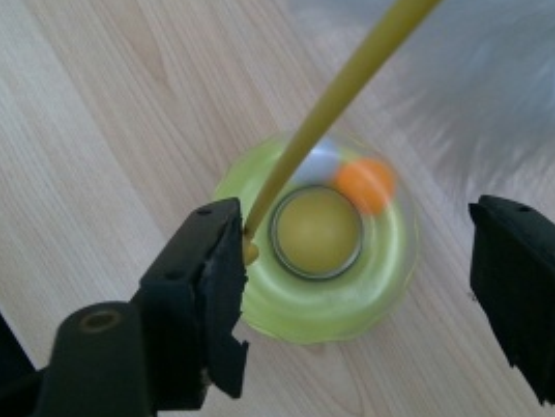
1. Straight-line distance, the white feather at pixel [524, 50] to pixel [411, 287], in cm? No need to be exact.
14cm or so.
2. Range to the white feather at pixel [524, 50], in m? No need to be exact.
Close to 0.23m.
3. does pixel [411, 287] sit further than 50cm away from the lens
no
